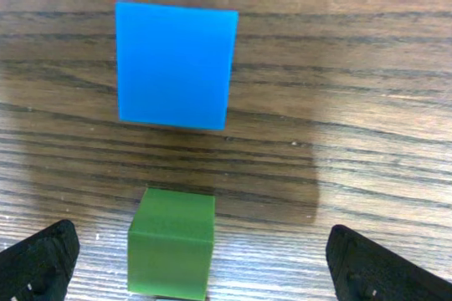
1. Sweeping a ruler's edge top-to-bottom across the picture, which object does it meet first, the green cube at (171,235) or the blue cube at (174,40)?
The blue cube.
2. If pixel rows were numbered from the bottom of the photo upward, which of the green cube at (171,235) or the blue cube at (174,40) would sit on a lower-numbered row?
The green cube.
